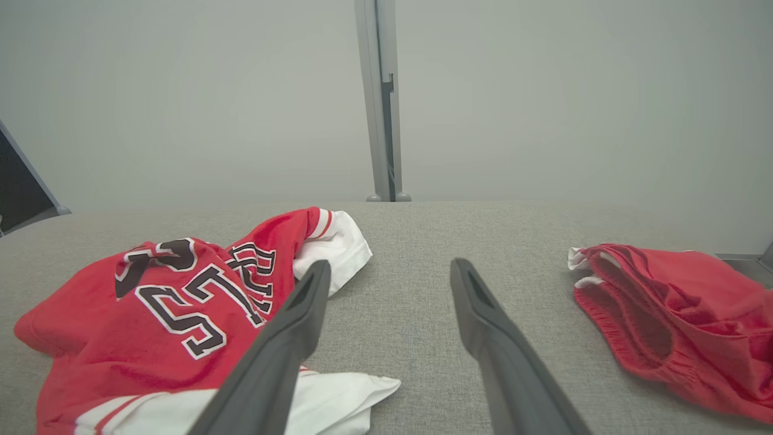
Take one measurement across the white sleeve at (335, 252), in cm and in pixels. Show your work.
Physical span ~ 5.8 cm
Edge pixels: (308, 238), (362, 267)
Span in the image = sqrt((362 - 308)**2 + (267 - 238)**2) = 61 px
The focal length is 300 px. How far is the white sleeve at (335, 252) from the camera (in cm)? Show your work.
Depth = focal length * physical span / span in the image = 300 * 5.8 / 61 = 28.5 cm
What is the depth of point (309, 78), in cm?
61.6
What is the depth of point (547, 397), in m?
0.06
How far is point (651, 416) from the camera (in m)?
0.17
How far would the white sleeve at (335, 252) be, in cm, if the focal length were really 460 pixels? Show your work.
Depth = focal length * physical span / span in the image = 460 * 5.8 / 61 = 43.7 cm
